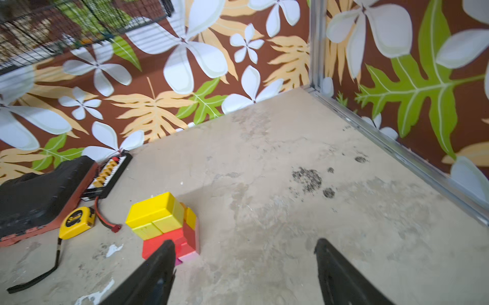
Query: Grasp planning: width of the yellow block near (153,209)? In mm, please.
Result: Approximately 30 millimeters.
